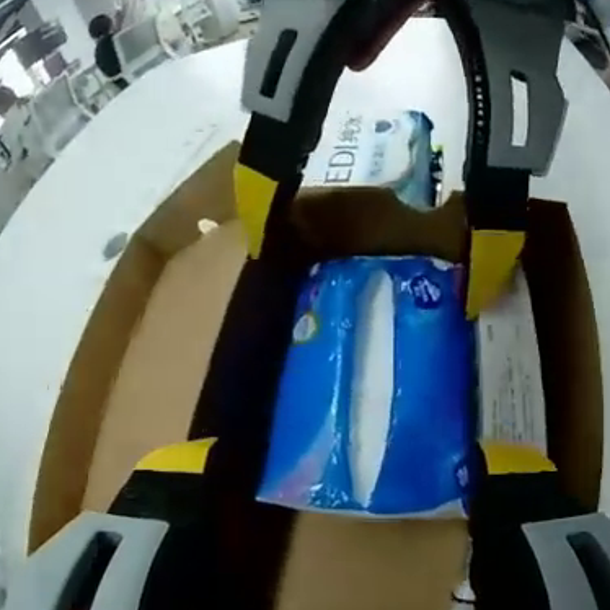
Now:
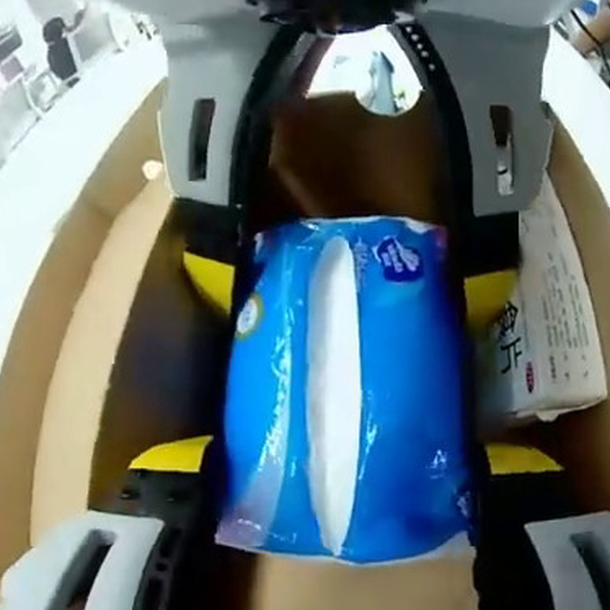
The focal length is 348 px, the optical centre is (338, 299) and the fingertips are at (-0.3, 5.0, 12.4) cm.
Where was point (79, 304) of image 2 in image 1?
[134, 337]
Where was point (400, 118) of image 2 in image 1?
[434, 211]
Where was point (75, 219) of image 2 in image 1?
[132, 257]
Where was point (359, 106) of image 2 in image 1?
[399, 202]
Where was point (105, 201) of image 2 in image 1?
[161, 243]
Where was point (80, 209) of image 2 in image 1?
[137, 248]
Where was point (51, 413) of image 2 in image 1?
[107, 424]
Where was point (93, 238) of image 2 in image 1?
[148, 278]
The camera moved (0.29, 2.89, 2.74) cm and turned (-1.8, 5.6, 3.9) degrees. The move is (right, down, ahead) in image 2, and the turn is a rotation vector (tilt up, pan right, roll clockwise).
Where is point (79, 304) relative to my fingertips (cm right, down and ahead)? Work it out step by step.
In image 1: (134, 337)
Lens distortion: too large to triangulate
Estimated depth ≈ 19.1 cm
Right of the camera ≈ -17.9 cm
Down from the camera ≈ 0.3 cm
From the fingertips = (right, down, depth) − fingertips = (-17.9, 0.3, 19.1) − (-0.3, 5.0, 12.4) = (-17.6, -4.7, 6.7) cm
Would the fingertips close on that exact spot? no
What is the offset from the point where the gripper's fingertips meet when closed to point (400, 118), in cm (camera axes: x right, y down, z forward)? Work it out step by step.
In image 1: (434, 211)
Lens distortion: too large to triangulate
Estimated depth ≈ 13.8 cm
Right of the camera ≈ 2.8 cm
Down from the camera ≈ -8.1 cm
From the fingertips = (right, down, depth) − fingertips = (2.8, -8.1, 13.8) − (-0.3, 5.0, 12.4) = (3.1, -13.1, 1.4) cm
Would the fingertips close on that exact spot? no
